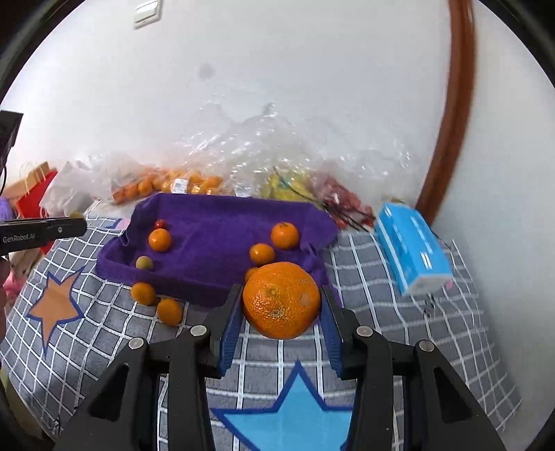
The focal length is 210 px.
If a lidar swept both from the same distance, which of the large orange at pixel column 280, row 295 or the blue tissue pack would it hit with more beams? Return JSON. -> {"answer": "the blue tissue pack"}
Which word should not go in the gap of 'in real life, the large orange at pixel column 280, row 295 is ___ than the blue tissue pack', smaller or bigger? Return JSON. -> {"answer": "bigger"}
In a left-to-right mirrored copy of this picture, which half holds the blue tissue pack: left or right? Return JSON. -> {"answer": "left"}
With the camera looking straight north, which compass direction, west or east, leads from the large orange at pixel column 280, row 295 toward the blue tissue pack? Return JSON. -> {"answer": "east"}
